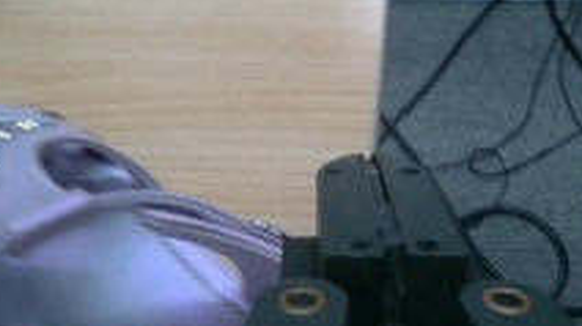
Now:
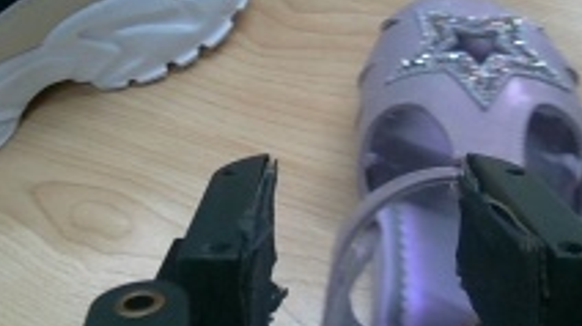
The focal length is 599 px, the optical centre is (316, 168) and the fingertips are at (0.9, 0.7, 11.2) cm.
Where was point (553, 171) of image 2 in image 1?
[102, 184]
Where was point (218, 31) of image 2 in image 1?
out of view
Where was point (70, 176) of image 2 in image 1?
out of view
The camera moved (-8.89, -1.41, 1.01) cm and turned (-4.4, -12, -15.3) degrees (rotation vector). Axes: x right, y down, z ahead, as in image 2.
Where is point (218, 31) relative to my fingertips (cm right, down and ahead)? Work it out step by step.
In image 1: out of view, so can't triangulate
Depth ≈ 24.0 cm
Right of the camera = (x - centre x) * depth / focal length = (218 - 316) * 24.0 / 599 = -3.9 cm
Down from the camera = (y - centre y) * depth / focal length = (31 - 168) * 24.0 / 599 = -5.5 cm
From the fingertips = (right, down, depth) - fingertips = (-3.9, -5.5, 24.0) - (0.9, 0.7, 11.2) = (-4.8, -6.2, 12.8) cm
Would closing now pinch that exact spot? no
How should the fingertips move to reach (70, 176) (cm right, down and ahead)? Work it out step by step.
In image 1: out of view, so can't triangulate
Depth ≈ 21.7 cm
Right of the camera = (x - centre x) * depth / focal length = (70 - 316) * 21.7 / 599 = -8.9 cm
Down from the camera = (y - centre y) * depth / focal length = (176 - 168) * 21.7 / 599 = 0.3 cm
From the fingertips = (right, down, depth) - fingertips = (-8.9, 0.3, 21.7) - (0.9, 0.7, 11.2) = (-9.8, -0.4, 10.5) cm
Would closing now pinch that exact spot? no
